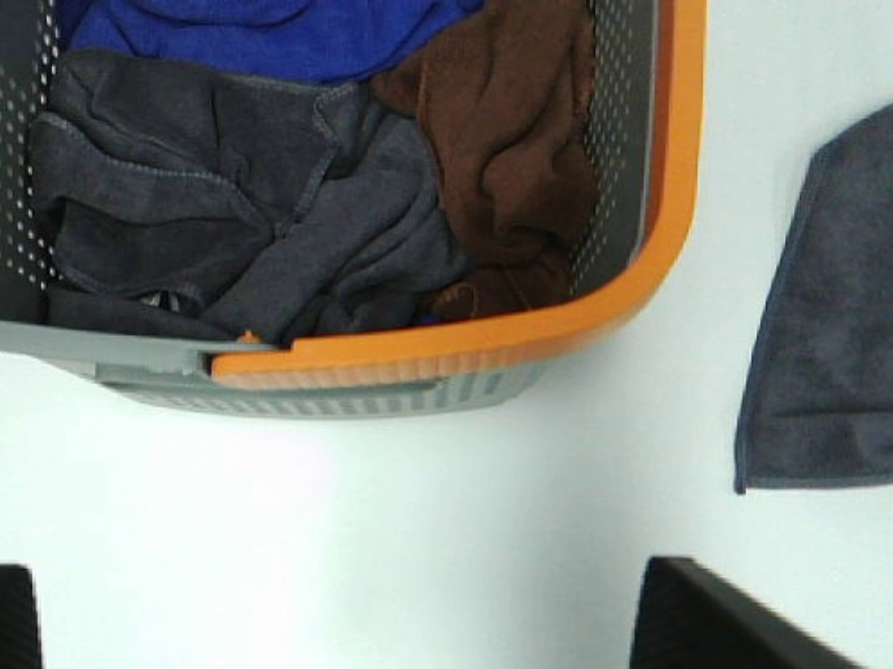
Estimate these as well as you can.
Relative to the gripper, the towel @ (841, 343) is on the right.
